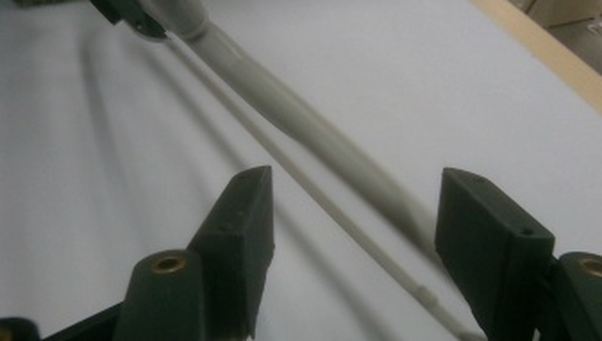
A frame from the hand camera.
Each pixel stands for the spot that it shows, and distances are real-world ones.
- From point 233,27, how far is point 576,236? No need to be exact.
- 12 inches.
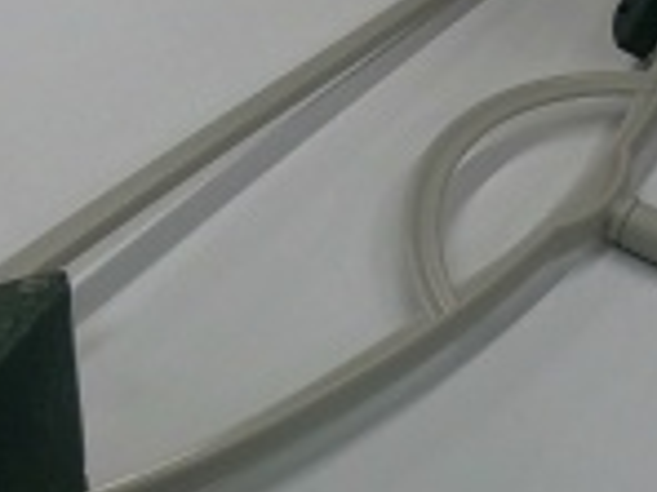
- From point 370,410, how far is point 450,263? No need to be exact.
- 2 inches.
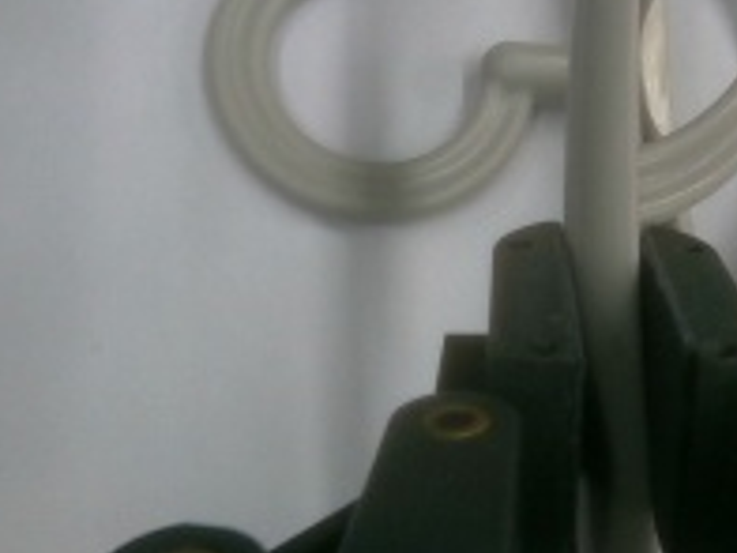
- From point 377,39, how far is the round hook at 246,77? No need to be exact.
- 1 inch.
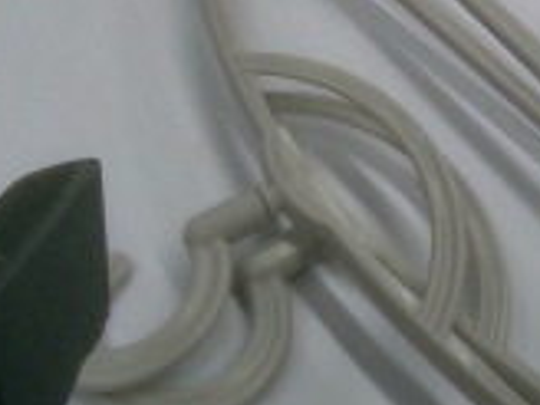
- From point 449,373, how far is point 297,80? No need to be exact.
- 5 inches.
